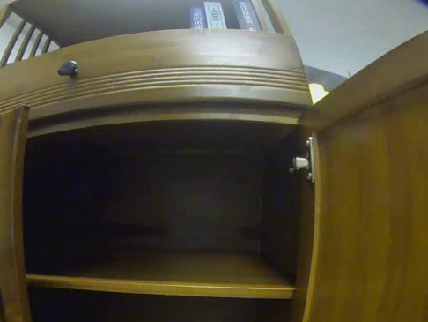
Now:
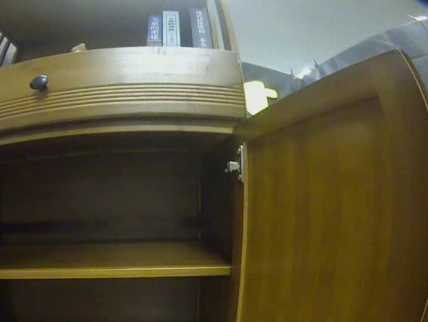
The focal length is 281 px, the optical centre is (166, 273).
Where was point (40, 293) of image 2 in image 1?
[83, 300]
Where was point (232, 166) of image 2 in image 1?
[299, 163]
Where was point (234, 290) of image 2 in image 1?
[297, 315]
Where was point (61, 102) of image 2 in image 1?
[96, 88]
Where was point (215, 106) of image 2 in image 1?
[274, 91]
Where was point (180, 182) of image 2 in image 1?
[240, 186]
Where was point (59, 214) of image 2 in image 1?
[107, 218]
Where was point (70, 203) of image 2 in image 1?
[119, 206]
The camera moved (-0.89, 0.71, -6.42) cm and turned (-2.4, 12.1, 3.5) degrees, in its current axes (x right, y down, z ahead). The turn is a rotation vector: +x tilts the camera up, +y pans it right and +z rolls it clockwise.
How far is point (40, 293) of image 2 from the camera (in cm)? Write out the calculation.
Match in image 1: (83, 300)
Lens distortion: too large to triangulate
Depth ~ 69.0 cm
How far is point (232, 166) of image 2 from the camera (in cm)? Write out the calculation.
Match in image 1: (299, 163)
Lens distortion: too large to triangulate
Depth ~ 33.3 cm
